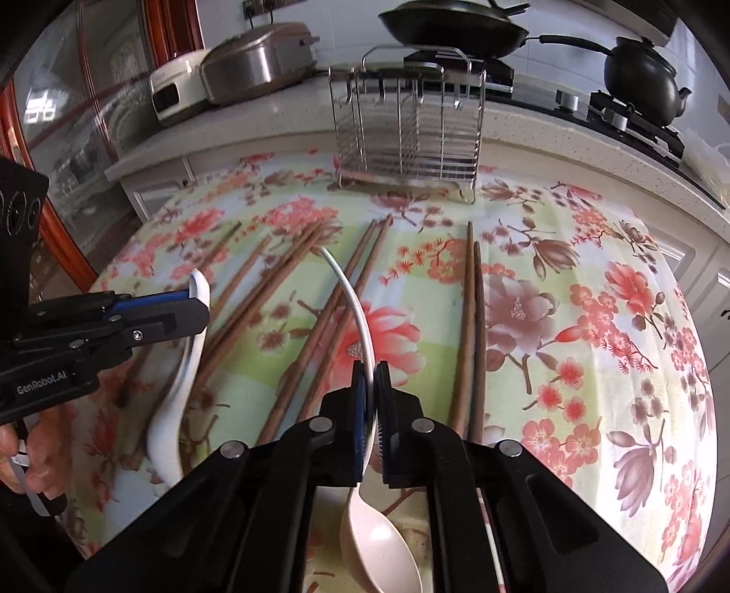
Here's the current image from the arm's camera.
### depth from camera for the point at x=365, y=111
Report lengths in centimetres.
Approx. 23.2cm.

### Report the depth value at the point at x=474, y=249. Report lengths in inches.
Approx. 9.3in.

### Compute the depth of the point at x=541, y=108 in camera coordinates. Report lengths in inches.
Approx. 10.7in.

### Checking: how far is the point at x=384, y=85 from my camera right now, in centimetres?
Approx. 20.3cm.

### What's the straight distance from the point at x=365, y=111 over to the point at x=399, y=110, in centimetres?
Approx. 3.4cm.

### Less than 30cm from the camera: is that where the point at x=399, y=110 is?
Yes.

